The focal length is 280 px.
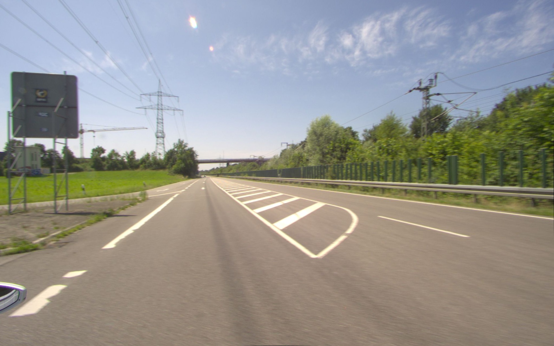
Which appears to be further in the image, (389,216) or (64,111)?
(64,111)

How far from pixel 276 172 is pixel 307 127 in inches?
400

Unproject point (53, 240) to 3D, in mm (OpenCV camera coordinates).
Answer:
(-5415, 1437, 6853)

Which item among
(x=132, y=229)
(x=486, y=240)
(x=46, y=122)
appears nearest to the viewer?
(x=486, y=240)

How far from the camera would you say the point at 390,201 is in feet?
42.5

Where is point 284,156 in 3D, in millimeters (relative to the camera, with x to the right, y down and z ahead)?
(1196, -3715, 51329)

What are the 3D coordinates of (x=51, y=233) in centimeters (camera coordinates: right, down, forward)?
(-571, 135, 715)

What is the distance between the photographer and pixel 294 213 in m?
10.1

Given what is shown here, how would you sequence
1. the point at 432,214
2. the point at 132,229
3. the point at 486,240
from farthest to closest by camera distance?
the point at 432,214
the point at 132,229
the point at 486,240

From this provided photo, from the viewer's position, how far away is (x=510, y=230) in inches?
258

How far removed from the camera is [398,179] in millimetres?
18545

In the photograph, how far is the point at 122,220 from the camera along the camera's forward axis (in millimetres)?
9749

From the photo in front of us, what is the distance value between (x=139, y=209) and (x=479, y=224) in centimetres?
1266

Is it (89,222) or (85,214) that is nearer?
(89,222)

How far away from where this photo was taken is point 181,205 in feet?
46.3

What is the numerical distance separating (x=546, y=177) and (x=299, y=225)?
796 centimetres

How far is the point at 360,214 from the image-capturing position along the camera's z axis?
9.55 m

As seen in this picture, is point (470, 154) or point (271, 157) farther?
point (271, 157)

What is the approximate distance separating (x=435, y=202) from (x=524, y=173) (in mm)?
3179

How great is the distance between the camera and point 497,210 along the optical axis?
9.68m

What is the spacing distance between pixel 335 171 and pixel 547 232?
17011mm

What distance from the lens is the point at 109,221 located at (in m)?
9.63

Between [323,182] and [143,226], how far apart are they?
17.9 m
